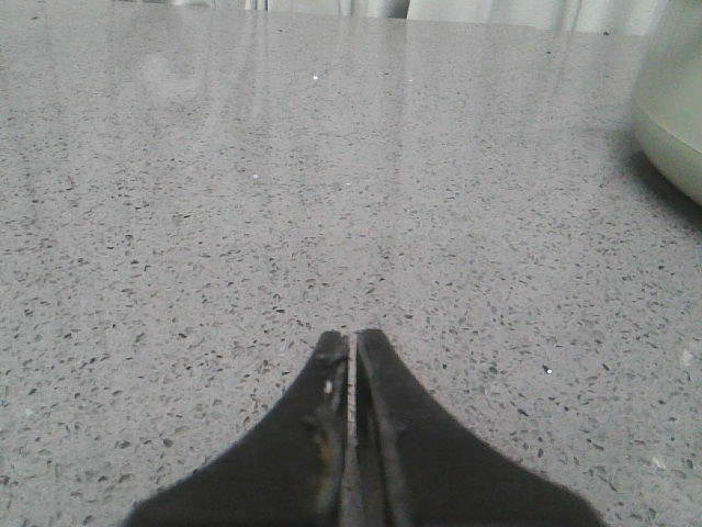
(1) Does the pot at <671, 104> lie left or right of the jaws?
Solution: Right.
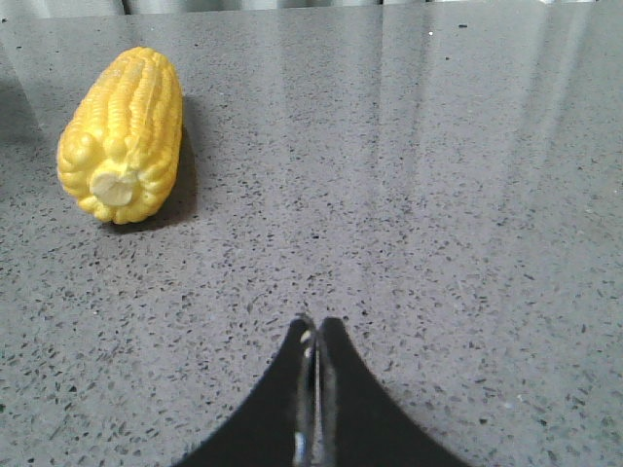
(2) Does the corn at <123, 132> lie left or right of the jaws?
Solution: Left.
